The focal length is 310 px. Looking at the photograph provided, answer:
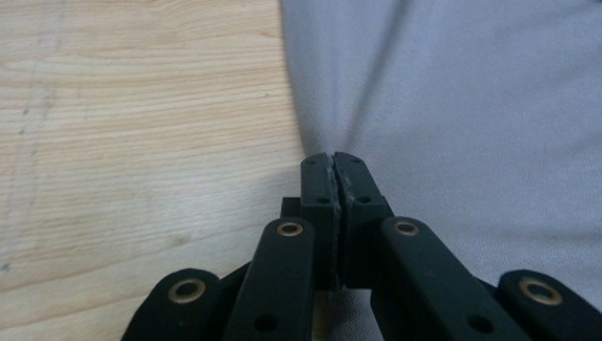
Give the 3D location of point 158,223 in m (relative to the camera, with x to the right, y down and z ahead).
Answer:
(-0.050, 0.019, 0.108)

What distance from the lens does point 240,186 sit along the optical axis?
116 mm

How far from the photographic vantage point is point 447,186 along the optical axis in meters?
0.102

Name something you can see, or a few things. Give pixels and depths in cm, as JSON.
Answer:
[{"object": "trousers", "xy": [460, 107], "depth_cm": 12.3}]

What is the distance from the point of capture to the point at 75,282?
9.9 centimetres

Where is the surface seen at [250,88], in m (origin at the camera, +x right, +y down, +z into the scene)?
(-0.023, -0.037, 0.139)

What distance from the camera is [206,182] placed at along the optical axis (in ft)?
0.382

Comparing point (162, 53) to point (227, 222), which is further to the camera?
point (162, 53)

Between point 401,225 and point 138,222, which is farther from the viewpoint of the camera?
point 138,222

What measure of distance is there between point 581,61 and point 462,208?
0.124 m

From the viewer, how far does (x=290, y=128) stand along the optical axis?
127mm

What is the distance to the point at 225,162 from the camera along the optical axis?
0.396ft

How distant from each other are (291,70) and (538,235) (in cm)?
11.3

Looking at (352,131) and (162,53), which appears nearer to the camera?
(352,131)

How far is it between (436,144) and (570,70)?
0.329 ft

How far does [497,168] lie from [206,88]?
120 millimetres

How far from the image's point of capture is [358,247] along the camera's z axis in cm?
7.7

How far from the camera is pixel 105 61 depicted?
0.144m
